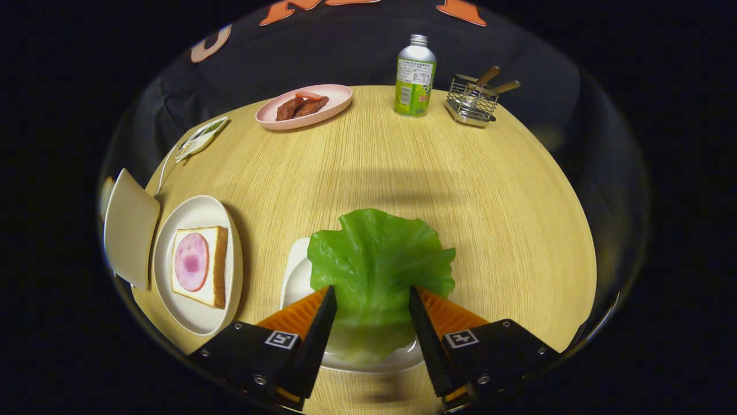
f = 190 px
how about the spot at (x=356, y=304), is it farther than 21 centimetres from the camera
No.
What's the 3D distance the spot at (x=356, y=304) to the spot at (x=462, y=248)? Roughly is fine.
Roughly 12 centimetres.
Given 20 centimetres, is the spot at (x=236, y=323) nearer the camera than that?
Yes.
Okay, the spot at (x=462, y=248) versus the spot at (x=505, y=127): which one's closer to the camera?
The spot at (x=462, y=248).
